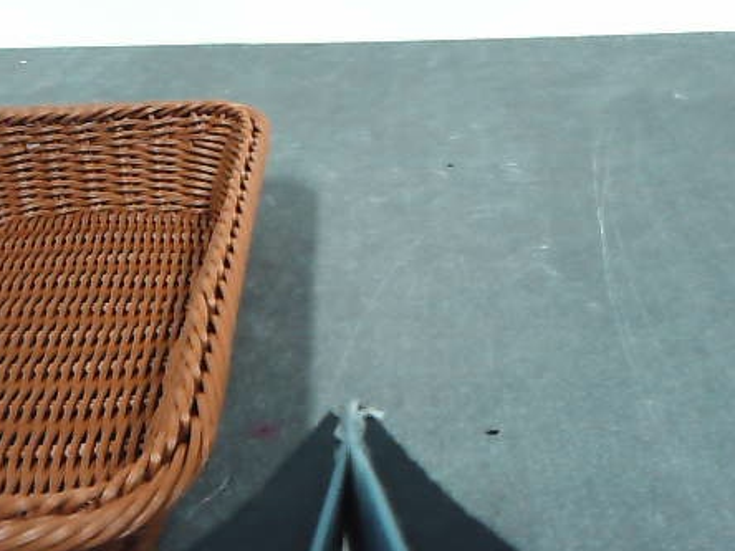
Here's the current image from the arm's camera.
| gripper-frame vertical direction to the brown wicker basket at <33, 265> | down |
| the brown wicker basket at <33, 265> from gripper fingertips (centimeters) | 28 |
